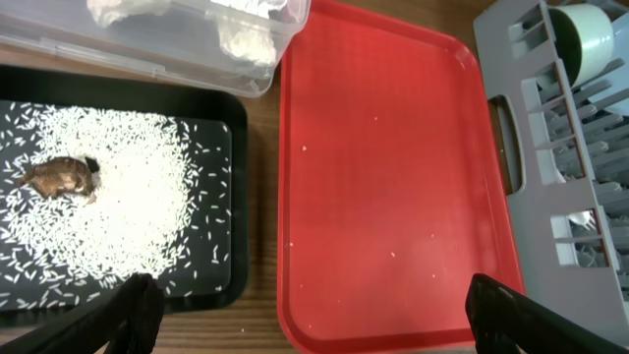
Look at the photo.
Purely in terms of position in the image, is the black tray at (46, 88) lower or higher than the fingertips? higher
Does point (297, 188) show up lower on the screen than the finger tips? no
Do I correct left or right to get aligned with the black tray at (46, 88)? left
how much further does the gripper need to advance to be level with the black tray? 19.4 cm
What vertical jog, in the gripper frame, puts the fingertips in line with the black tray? up by 2.4 cm
